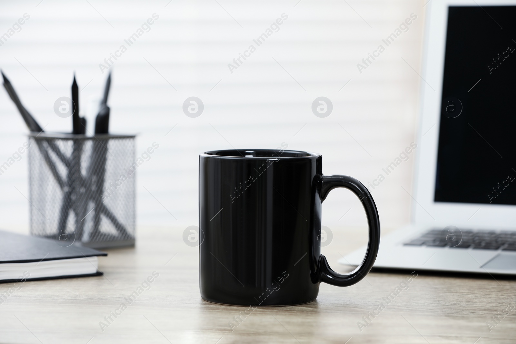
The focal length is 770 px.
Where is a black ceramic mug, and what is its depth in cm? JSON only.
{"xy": [270, 227], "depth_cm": 48.5}
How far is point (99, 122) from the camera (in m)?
0.67
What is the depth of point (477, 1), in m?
0.67
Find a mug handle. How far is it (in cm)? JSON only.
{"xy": [372, 231], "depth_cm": 49.3}
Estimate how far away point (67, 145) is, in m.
0.65
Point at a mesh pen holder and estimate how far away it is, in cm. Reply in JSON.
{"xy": [83, 189], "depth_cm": 65.0}
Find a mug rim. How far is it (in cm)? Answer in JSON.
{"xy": [262, 150], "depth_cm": 53.7}
